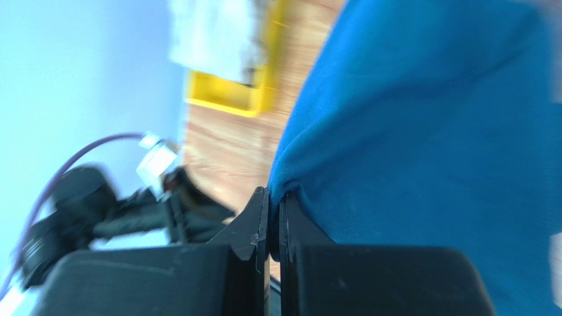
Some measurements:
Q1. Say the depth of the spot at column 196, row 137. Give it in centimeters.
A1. The range from the camera to the spot at column 196, row 137 is 80.7 centimeters.

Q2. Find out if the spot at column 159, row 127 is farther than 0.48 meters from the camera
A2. Yes

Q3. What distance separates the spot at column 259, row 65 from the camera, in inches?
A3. The camera sees the spot at column 259, row 65 at a depth of 21.1 inches.

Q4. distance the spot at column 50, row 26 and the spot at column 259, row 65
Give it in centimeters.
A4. The Euclidean distance from the spot at column 50, row 26 to the spot at column 259, row 65 measures 47.1 centimeters.

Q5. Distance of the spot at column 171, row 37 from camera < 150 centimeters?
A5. Yes

